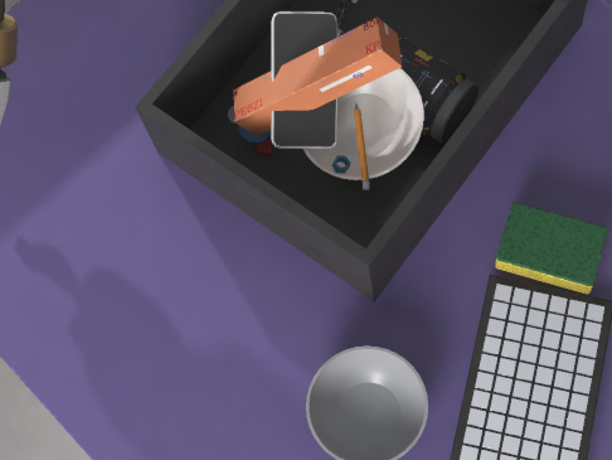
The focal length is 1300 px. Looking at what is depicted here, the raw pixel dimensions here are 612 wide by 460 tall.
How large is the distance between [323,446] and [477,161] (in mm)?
356

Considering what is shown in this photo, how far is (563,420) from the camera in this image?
1.299 m

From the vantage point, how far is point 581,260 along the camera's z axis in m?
1.336

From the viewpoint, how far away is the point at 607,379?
1.325 m

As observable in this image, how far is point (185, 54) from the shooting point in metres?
1.362

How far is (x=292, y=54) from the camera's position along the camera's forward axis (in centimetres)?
134.6

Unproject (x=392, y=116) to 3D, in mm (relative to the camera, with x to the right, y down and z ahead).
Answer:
(92, -120, 1381)

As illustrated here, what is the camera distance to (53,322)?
140.2 cm

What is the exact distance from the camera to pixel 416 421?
4.289 ft

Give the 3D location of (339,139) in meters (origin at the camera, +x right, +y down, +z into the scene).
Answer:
(0.036, -0.097, 1.386)

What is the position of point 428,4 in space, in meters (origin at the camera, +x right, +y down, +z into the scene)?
(0.141, -0.259, 1.488)

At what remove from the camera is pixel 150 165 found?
1.454m

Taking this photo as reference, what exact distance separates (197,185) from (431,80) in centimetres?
28.5

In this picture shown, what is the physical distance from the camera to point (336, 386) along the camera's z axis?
1336 millimetres
